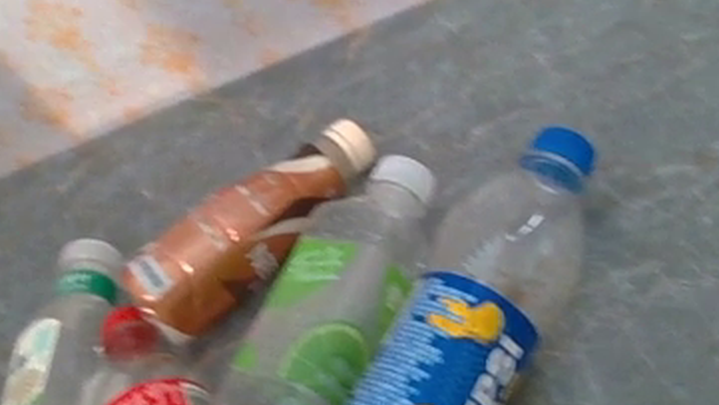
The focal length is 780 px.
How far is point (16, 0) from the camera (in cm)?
61.6
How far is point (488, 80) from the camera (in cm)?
47.3
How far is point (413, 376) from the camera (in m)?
0.300
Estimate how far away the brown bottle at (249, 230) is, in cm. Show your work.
Physical size ≈ 16.1 cm
Endpoints: (149, 310), (367, 136)
Size in pixels = √((367 − 149)² + (310 − 136)²) = 279 px
Distance from the camera = focal length × physical size ÷ size in pixels = 780 × 16.1 ÷ 279 = 45.0 cm
